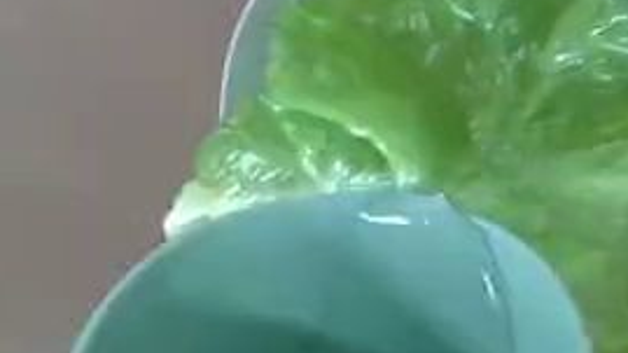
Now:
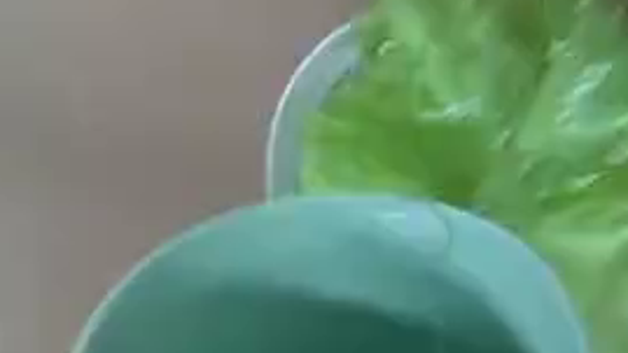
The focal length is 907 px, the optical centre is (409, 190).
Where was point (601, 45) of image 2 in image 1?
out of view
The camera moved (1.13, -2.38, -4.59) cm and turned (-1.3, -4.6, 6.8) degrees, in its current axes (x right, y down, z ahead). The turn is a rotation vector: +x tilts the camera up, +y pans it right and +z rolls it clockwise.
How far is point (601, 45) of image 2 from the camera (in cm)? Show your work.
Same point in image 1: out of view, so can't triangulate
Depth ≈ 21.4 cm
